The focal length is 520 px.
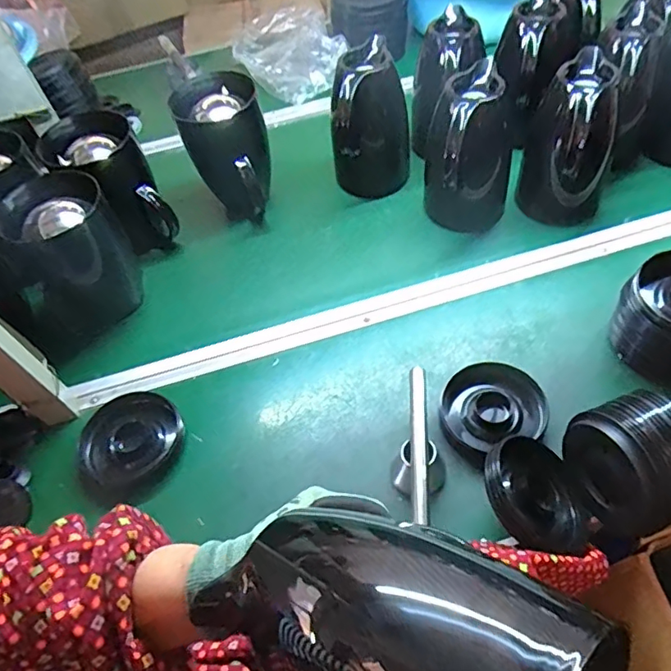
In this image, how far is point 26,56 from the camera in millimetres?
1117

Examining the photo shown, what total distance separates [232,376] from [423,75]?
0.587m

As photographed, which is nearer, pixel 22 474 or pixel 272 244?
pixel 22 474

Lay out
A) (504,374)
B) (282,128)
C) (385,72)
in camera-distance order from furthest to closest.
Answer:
(282,128), (385,72), (504,374)

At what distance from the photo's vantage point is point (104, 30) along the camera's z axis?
1629mm

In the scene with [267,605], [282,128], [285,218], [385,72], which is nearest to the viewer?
[267,605]

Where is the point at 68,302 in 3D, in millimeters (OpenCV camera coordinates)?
(-393, -48, 797)

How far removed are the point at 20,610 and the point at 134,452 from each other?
32.6 centimetres

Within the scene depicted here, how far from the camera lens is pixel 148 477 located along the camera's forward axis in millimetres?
625

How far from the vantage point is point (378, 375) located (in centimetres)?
68.4

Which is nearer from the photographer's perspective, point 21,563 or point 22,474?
point 21,563

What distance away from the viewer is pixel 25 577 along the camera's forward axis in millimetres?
329

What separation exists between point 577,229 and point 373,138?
0.354 meters

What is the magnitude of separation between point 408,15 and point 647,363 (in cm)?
93.0

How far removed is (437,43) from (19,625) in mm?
880

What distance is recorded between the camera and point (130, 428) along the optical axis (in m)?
0.657

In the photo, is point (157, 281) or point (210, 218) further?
point (210, 218)

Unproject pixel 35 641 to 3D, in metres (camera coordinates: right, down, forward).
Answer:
(-0.182, 0.187, 0.319)

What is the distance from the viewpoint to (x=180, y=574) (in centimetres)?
32.8

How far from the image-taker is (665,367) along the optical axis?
1.980 feet

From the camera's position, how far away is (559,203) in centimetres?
79.4

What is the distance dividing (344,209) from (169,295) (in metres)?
0.317

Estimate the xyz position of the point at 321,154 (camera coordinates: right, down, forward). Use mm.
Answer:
(-24, -323, 957)
